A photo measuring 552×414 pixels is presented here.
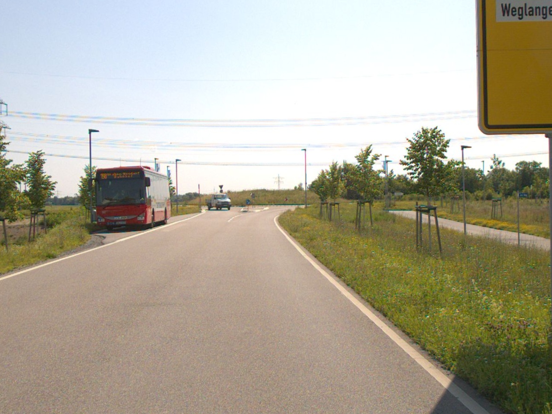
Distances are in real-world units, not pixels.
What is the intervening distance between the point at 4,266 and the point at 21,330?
9067 millimetres

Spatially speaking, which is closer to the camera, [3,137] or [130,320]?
[130,320]

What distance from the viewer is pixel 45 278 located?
14173 millimetres

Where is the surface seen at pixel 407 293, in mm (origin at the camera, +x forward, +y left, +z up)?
(10169, -1768, -1111)

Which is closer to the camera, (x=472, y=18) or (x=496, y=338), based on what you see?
(x=496, y=338)

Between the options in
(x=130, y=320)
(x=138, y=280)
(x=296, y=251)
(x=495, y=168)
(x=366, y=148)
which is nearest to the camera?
(x=130, y=320)

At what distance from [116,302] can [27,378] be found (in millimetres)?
4664

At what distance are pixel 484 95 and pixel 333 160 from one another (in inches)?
1687

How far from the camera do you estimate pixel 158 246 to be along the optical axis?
2416 cm

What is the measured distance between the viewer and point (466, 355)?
7.07 meters

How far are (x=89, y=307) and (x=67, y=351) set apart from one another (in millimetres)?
2874

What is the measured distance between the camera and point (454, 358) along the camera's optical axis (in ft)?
22.8

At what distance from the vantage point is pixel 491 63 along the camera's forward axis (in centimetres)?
871

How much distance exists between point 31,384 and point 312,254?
15.3 metres

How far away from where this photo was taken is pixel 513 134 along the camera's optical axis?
9.06 m

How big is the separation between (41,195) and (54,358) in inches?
1232

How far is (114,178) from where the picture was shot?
3689 cm

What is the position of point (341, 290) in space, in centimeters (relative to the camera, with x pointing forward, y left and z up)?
(1285, -112, -135)

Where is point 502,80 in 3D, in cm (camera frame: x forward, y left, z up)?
(873, -262, 140)

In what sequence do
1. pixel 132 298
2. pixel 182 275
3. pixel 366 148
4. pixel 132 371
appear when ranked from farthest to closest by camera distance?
pixel 366 148 → pixel 182 275 → pixel 132 298 → pixel 132 371

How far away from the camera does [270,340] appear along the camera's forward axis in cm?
816

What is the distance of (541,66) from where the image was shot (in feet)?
28.6
